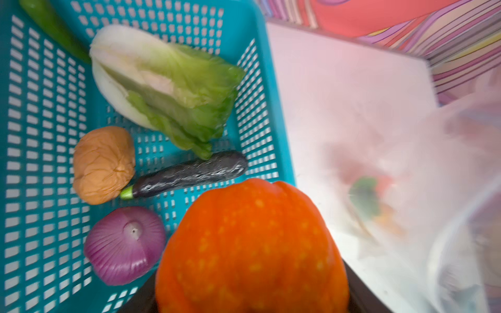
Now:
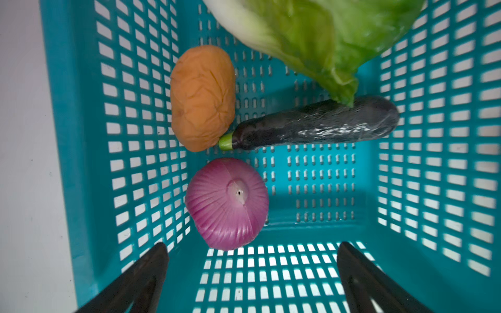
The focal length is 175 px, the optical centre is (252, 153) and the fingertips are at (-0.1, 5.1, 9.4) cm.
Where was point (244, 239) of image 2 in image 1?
[138, 268]
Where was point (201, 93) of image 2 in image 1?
[98, 160]
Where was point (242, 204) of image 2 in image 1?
[136, 239]
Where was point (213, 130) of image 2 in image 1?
[111, 185]
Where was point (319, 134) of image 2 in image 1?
[199, 178]
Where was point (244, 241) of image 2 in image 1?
[139, 271]
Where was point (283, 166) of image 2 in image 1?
[182, 206]
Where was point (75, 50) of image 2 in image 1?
out of view
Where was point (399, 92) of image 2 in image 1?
[251, 145]
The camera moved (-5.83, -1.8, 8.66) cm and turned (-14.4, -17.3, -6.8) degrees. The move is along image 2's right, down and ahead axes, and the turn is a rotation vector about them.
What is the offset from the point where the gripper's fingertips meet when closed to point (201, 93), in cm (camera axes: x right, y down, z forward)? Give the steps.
In image 1: (98, 160)
Lens distortion: small
With the camera's turn undone = (98, 160) rotated by (14.4, 17.3, 6.8) degrees = (173, 105)
Disparity in x = 173 − 201 = -28 px
Pixels from centre = 173 − 252 = -79 px
Depth = (focal length × move right − pixels from centre × move ahead) ÷ disparity = (175 × (-5.83) − (-79) × 8.66) ÷ (-28) = (-1020.25 − (-684.14)) ÷ (-28) = -336.11 ÷ (-28) = 12.0 cm
Right of the camera ≈ -3.5 cm
Down from the camera ≈ -3.9 cm
Offset = (right, down, depth) − fingertips = (-3.5, -3.9, 12.0) − (-0.1, 5.1, 9.4) = (-3.4, -9.0, 2.6) cm
If I closed now, would that point be between the fingertips? no
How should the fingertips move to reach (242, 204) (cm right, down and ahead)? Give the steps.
In image 1: (136, 239)
Lens distortion: small
With the camera's turn undone = (136, 239) rotated by (14.4, 17.3, 6.8) degrees = (201, 173)
Disparity in x = 201 − 242 = -41 px
Pixels from centre = 201 − 252 = -51 px
Depth = (focal length × move right − pixels from centre × move ahead) ÷ disparity = (175 × (-5.83) − (-51) × 8.66) ÷ (-41) = (-1020.25 − (-441.66)) ÷ (-41) = -578.59 ÷ (-41) = 14.1 cm
Right of the camera ≈ -0.8 cm
Down from the camera ≈ 3.8 cm
Offset = (right, down, depth) − fingertips = (-0.8, 3.8, 14.1) − (-0.1, 5.1, 9.4) = (-0.7, -1.3, 4.7) cm
If I closed now, would that point be between the fingertips? no
